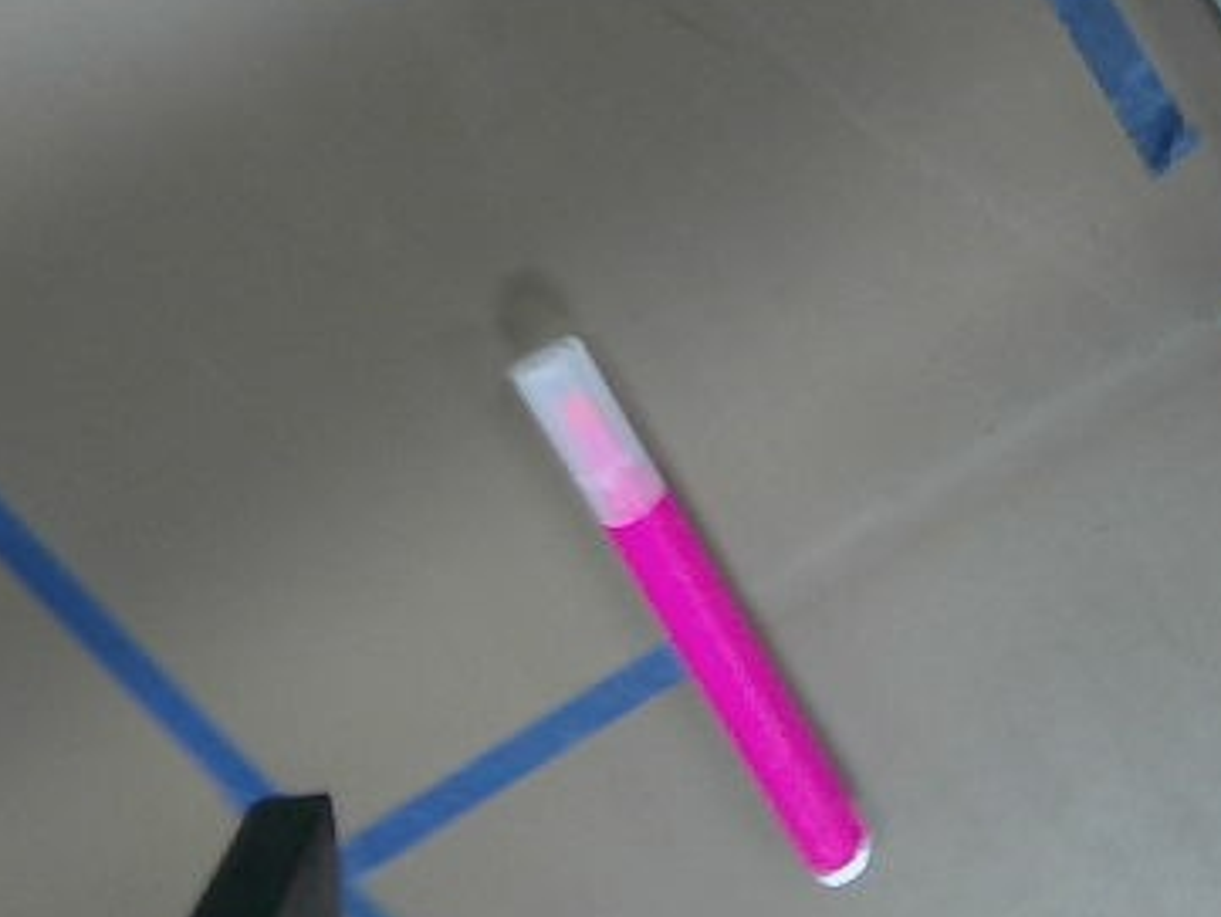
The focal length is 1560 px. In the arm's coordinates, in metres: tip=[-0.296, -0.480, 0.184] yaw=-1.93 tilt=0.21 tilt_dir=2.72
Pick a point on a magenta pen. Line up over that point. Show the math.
Magenta pen: at (559, 384)
Spot straight below the gripper: (753, 252)
Offset right in the picture ≈ -0.042 m
Offset up in the picture ≈ -0.025 m
Picture right, in the arm's axes = (cos(yaw), sin(yaw)) = (cos(-1.93), sin(-1.93)) = (-0.352, -0.936)
Picture up, in the arm's axes = (-sin(yaw), cos(yaw)) = (0.936, -0.352)
Move = offset right × picture right + offset up × picture up = -0.042 × (-0.352, -0.936) + (-0.025) × (0.936, -0.352) = (-0.009, 0.048) m
Target = tip + move = (-0.296, -0.480) + (-0.009, 0.048) = (-0.305, -0.432) m
Distance to move = √((-0.009)² + 0.048²) = 0.049 m
Lined up before the move (within 0.02 m)? 0.049 ≥ 0.02, so no
